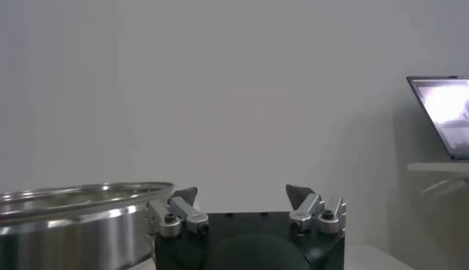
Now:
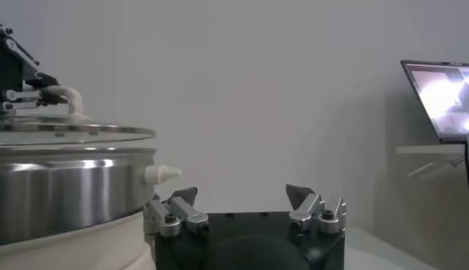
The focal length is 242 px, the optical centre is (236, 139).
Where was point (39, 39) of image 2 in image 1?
[56, 73]
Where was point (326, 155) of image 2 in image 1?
[336, 173]
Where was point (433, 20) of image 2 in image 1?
[436, 35]
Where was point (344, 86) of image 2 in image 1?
[351, 104]
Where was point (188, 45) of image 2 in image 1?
[196, 71]
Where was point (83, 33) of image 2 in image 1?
[96, 66]
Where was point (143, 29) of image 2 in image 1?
[153, 59]
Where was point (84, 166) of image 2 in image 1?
[107, 213]
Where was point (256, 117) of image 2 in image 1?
[264, 139]
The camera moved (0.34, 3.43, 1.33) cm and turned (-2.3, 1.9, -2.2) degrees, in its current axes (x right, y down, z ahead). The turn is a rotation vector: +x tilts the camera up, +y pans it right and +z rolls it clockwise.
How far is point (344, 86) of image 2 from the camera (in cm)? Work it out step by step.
In image 1: (351, 104)
Lens distortion: small
With the camera's turn undone = (351, 104) rotated by (2.3, -1.9, 2.2) degrees = (343, 99)
Shift in y = 99 − 86 = 13 px
Pixels from centre = 99 − 139 = -40 px
Depth = (focal length × move down − pixels from centre × move ahead) ÷ shift = (242 × 3.43 − (-40) × 1.33) ÷ 13 = (830.06 − (-53.2)) ÷ 13 = 883.26 ÷ 13 = 67.9 cm
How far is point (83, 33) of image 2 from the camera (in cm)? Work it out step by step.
In image 1: (96, 66)
Lens distortion: small
With the camera's turn undone = (96, 66) rotated by (2.3, -1.9, 2.2) degrees = (86, 48)
Shift in y = 48 − 33 = 15 px
Pixels from centre = 48 − 139 = -91 px
Depth = (focal length × move down − pixels from centre × move ahead) ÷ shift = (242 × 3.43 − (-91) × 1.33) ÷ 15 = (830.06 − (-121.03)) ÷ 15 = 951.09 ÷ 15 = 63.4 cm
